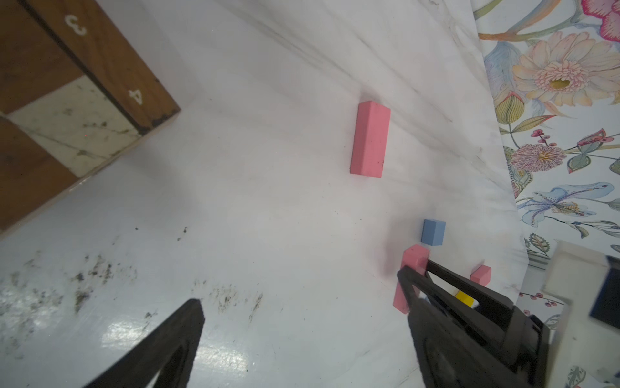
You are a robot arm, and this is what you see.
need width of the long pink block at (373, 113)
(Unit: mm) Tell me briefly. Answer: That'd be about 30 mm.
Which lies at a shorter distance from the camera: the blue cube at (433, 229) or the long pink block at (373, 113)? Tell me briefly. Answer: The long pink block.
